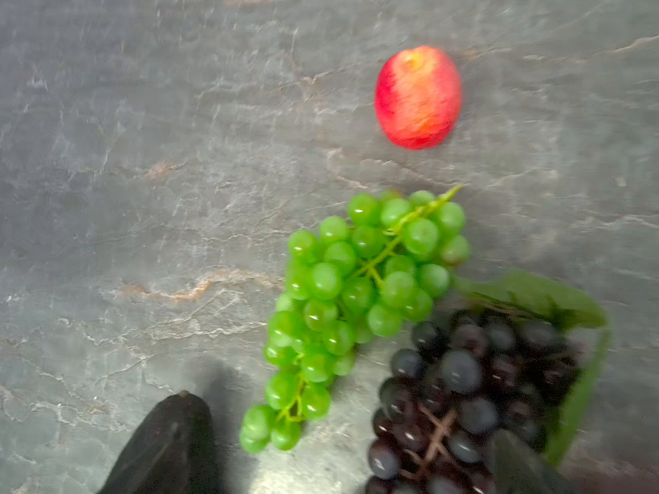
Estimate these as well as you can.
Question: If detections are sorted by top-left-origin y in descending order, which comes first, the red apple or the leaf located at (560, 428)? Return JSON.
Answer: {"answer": "the leaf"}

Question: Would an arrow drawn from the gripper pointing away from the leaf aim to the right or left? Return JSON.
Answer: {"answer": "left"}

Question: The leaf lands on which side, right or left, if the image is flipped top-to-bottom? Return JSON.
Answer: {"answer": "right"}

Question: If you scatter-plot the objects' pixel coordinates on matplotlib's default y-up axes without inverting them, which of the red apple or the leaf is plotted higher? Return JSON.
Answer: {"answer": "the leaf"}

